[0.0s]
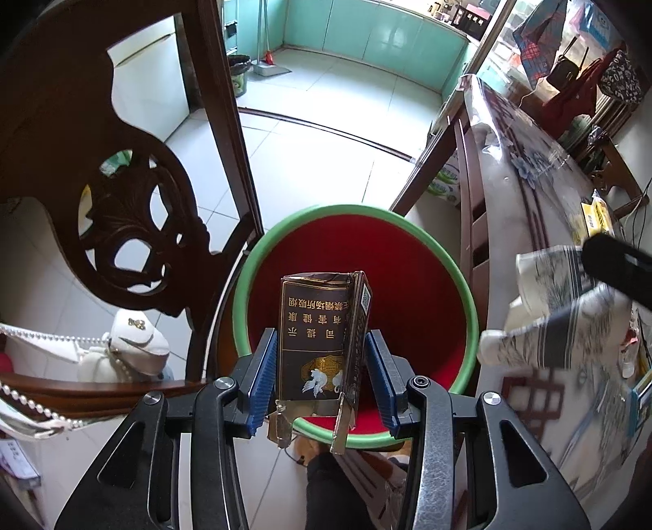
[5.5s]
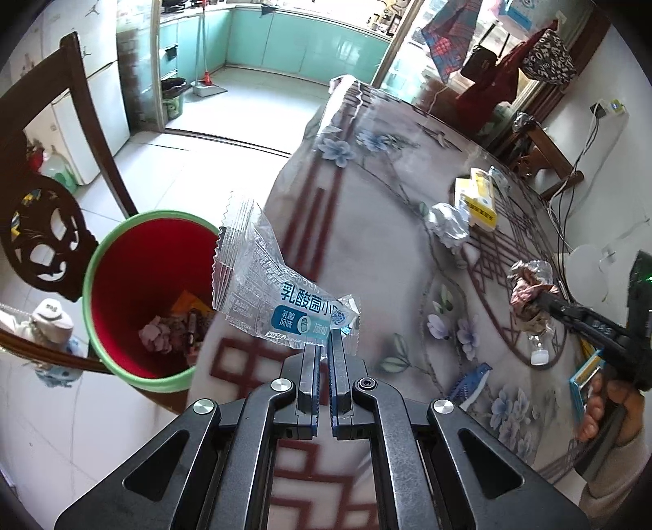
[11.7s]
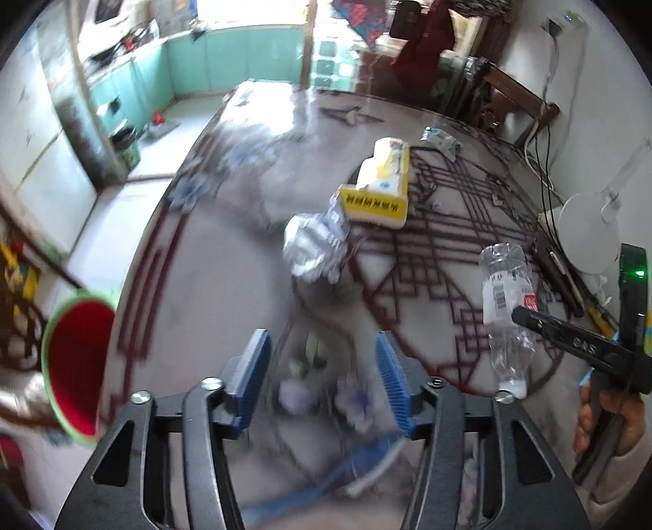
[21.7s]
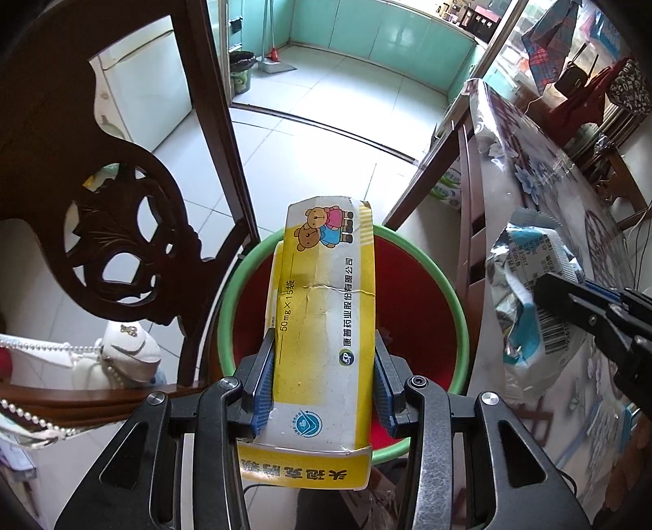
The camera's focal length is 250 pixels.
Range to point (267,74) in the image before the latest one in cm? 184.1 cm.
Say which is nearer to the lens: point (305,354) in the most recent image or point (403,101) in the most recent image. Point (305,354) in the most recent image.
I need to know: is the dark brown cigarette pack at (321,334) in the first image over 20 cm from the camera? No.
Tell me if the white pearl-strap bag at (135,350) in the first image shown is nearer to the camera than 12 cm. No.
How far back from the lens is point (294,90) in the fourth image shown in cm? 139.7 cm.
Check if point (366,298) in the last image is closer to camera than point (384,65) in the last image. Yes.
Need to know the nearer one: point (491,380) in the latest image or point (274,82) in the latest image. Point (491,380) in the latest image.
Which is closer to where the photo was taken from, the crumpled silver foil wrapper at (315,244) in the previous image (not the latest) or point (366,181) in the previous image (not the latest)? The crumpled silver foil wrapper at (315,244) in the previous image (not the latest).
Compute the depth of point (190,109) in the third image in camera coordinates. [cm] 177.2 cm.
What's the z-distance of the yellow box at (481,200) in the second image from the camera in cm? 32.0 cm.
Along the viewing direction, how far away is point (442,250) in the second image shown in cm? 30.9 cm.
